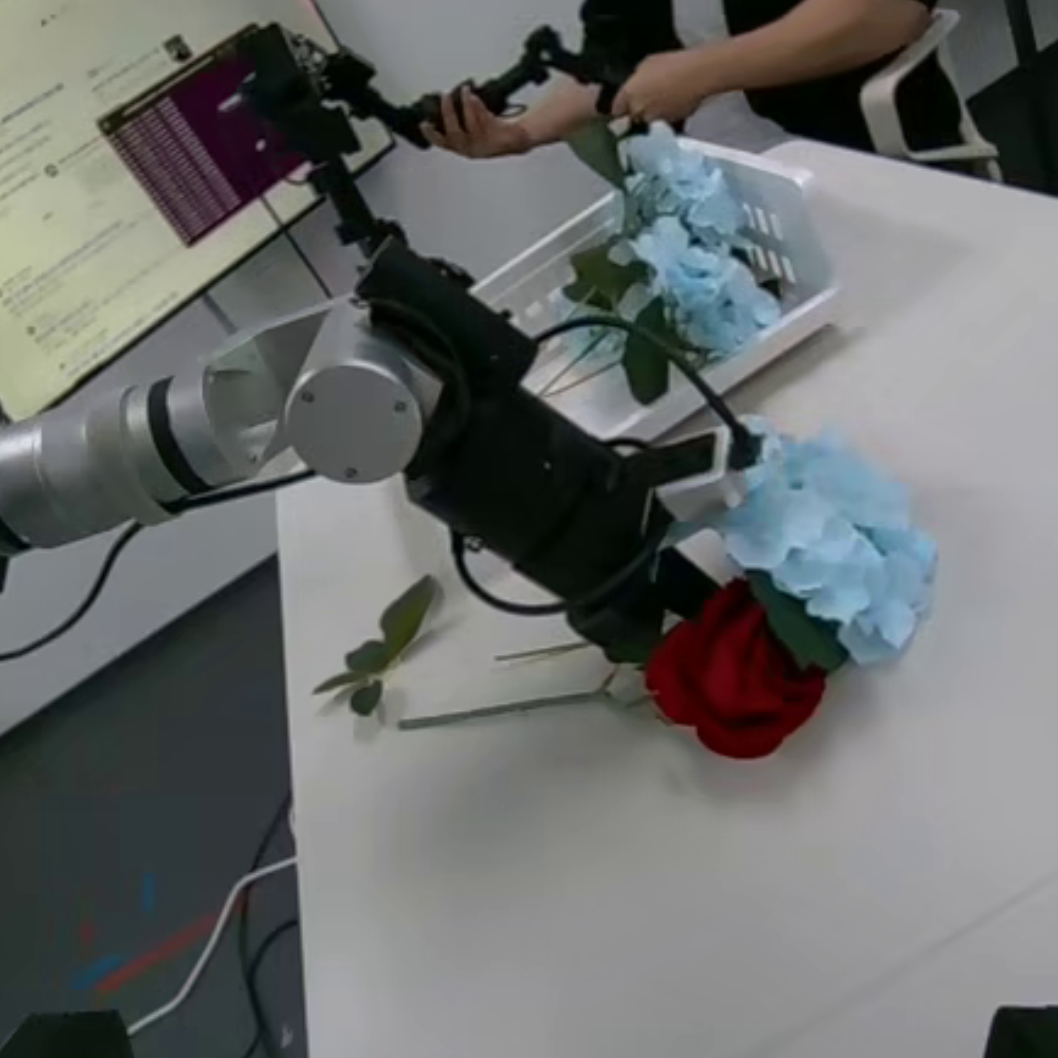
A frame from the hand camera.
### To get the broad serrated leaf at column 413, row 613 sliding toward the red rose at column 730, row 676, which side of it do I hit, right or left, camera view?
left

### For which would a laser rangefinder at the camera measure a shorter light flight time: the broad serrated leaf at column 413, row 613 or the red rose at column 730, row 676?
the red rose

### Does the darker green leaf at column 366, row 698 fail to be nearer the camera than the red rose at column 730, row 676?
yes

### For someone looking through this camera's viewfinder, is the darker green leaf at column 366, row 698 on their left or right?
left

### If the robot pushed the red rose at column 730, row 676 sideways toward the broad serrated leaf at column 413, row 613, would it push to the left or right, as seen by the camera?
left

